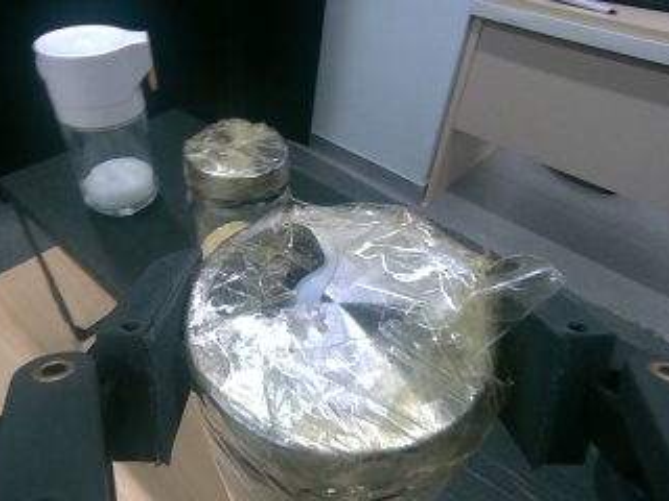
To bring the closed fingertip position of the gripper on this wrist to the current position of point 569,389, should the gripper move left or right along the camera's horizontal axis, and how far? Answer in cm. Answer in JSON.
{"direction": "right", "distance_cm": 4.0}

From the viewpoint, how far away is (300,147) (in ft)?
6.942

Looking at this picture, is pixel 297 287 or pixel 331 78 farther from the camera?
pixel 331 78

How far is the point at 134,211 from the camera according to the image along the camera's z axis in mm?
367

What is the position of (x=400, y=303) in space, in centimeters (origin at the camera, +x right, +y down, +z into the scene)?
(1.2, 1.0, 8.3)

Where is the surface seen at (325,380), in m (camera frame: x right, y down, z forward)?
(-0.002, 0.021, 0.073)

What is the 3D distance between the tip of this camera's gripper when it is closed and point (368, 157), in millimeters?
1911

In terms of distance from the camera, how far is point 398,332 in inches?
3.13

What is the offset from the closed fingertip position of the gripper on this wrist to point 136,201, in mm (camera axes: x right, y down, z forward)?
(-156, -46, 238)

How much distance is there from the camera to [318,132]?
6.927 feet

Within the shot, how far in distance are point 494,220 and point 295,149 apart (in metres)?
0.912

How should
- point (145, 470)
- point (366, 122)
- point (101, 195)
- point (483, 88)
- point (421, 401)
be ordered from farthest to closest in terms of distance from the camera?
1. point (366, 122)
2. point (483, 88)
3. point (145, 470)
4. point (101, 195)
5. point (421, 401)

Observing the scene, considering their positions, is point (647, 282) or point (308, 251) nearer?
point (308, 251)

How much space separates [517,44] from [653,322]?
0.957m

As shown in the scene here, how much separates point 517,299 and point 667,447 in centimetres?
3.2

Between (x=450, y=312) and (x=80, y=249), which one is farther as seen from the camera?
(x=80, y=249)

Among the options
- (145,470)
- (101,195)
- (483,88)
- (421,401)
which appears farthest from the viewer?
(483,88)

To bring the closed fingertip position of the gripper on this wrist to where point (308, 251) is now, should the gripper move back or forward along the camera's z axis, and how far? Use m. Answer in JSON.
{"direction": "back", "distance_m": 0.022}

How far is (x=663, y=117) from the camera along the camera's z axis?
125.2 centimetres

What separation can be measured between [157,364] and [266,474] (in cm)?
2.5

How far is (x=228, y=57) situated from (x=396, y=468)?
5.593 ft

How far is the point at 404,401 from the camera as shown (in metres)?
0.073

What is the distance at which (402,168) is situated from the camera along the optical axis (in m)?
1.878

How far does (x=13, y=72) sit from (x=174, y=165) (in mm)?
1168

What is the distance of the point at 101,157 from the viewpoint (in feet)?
1.035

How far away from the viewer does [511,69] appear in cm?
145.8

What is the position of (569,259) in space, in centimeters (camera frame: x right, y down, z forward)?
(83.2, 3.3, 170.4)
